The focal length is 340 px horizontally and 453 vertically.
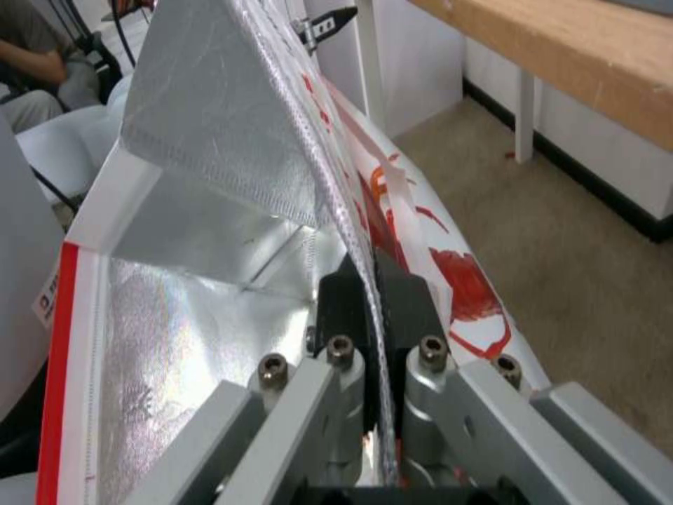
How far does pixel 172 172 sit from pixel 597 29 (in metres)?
0.253

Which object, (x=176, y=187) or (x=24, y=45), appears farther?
(x=24, y=45)

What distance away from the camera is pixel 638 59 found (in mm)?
155

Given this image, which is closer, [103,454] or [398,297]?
[398,297]

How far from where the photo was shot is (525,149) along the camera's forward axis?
1188mm

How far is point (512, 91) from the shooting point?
4.129 feet

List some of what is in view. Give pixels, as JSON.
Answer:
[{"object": "bag", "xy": [210, 140]}]

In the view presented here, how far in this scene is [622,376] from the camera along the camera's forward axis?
2.454ft

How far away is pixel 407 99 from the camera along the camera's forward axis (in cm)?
147.8

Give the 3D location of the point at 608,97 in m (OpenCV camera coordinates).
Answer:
(0.132, -0.057, 0.164)

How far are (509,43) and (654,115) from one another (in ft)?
0.322

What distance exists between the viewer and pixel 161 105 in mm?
190

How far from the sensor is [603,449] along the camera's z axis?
0.066 meters

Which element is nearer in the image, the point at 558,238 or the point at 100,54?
the point at 558,238

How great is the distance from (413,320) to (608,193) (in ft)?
3.856

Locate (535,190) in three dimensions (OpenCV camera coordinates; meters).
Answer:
(0.652, -0.158, 1.117)

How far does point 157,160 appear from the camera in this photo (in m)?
0.209

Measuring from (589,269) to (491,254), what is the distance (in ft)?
0.805
